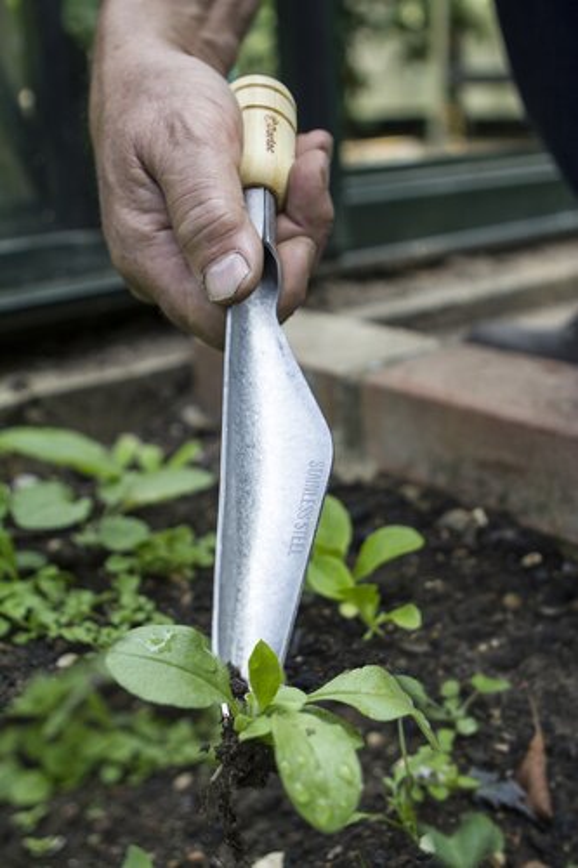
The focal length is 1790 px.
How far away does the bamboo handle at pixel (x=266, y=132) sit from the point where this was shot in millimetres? Roughly 778 millimetres
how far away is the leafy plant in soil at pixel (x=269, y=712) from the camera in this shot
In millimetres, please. Roughly 645 millimetres
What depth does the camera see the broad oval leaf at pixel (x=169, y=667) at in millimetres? Roughly 640 millimetres
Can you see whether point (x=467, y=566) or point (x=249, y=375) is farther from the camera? Point (x=467, y=566)
